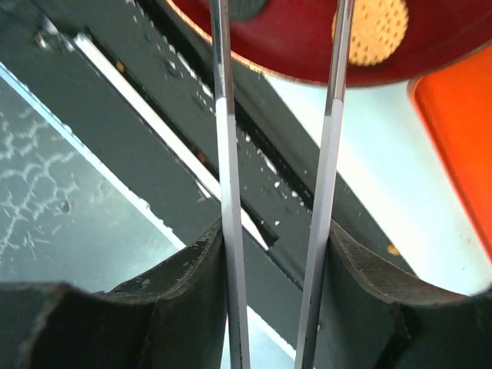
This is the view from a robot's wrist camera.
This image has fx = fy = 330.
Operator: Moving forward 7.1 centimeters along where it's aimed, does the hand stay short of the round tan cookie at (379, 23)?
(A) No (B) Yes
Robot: B
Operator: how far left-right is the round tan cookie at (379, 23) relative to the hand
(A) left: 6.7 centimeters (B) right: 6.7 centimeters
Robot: B
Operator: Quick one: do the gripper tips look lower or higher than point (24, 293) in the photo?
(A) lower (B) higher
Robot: B
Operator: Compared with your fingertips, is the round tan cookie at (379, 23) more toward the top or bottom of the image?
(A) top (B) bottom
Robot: A
